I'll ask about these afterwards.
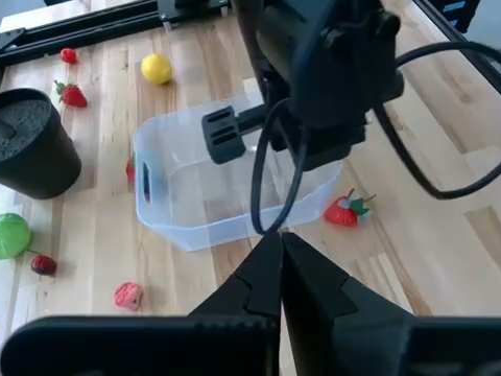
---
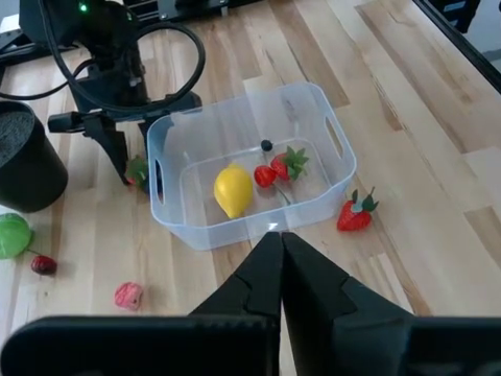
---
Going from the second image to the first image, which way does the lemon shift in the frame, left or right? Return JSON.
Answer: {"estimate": "left"}
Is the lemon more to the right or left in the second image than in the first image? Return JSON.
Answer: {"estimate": "right"}
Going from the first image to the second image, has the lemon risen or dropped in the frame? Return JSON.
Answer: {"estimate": "dropped"}
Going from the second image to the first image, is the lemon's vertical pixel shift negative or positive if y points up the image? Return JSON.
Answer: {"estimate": "positive"}
